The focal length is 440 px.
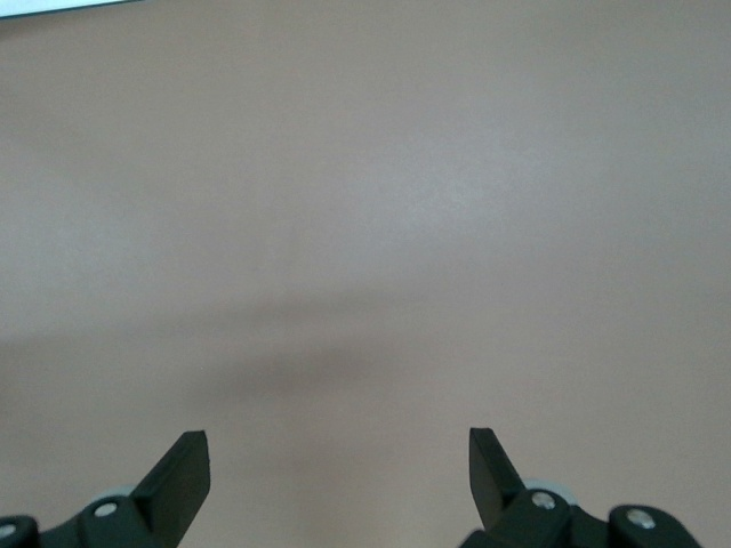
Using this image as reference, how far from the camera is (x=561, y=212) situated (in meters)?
0.591

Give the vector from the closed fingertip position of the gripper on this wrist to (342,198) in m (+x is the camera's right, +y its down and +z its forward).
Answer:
(-0.025, -0.166, 0.440)

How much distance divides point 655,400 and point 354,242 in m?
0.471

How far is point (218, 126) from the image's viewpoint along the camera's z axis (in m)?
0.599

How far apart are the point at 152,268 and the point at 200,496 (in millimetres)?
550

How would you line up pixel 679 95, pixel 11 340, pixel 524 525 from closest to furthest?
pixel 524 525, pixel 679 95, pixel 11 340

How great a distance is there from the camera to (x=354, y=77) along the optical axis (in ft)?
1.919

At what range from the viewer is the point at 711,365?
23.65 inches

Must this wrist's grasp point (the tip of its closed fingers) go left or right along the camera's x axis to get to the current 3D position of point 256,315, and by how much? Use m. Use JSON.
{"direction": "left", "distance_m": 0.148}

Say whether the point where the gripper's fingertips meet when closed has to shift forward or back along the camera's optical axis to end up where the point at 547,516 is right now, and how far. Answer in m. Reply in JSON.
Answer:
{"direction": "back", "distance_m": 0.065}

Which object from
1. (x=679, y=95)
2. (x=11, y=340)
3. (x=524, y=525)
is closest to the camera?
(x=524, y=525)

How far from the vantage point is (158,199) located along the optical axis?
2.010 ft

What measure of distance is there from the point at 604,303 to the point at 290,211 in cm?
44.7

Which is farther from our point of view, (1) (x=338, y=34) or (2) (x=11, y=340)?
(2) (x=11, y=340)

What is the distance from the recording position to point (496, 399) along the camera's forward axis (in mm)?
619

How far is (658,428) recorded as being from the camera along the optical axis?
2.008ft

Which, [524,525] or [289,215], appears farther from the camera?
[289,215]

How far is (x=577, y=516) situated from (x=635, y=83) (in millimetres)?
633

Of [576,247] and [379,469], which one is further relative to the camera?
[379,469]

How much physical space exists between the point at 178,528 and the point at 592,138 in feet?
2.052

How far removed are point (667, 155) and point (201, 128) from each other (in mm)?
624

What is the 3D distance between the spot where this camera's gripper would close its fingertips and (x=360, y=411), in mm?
486

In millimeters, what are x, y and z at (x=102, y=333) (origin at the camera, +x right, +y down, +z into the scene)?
(-387, 85, 637)

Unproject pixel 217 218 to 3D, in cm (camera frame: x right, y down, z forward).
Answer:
(-20.9, -7.9, 61.2)

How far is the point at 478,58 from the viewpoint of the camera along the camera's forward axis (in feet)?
1.888

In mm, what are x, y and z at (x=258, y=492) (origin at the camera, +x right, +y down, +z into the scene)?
(-162, 321, 650)

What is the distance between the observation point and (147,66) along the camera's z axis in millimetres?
596
